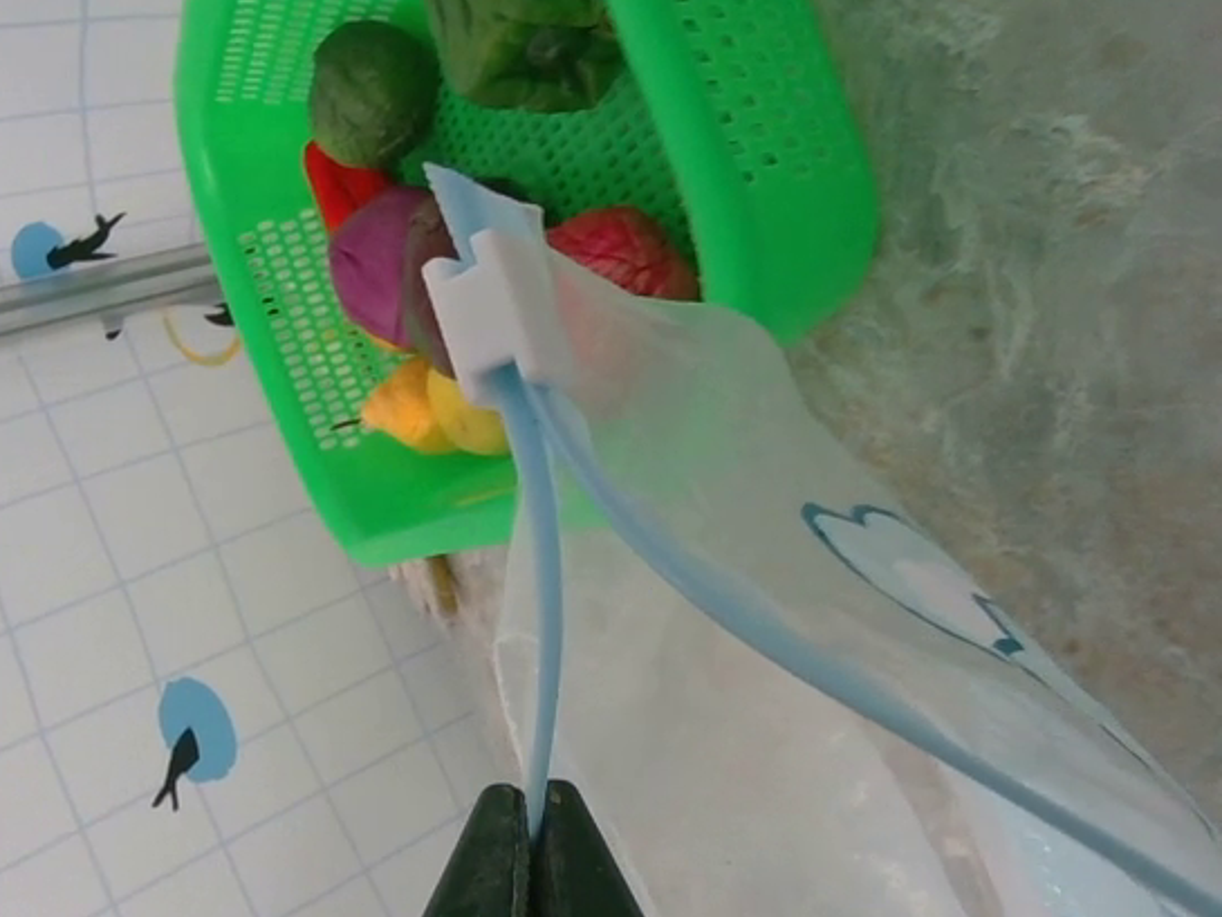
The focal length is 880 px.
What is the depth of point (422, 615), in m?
0.77
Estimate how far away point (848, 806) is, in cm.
35.5
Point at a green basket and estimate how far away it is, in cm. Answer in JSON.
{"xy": [725, 137], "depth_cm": 18.2}
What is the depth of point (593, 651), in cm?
49.4
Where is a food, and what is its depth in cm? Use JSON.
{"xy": [377, 77], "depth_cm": 38.4}
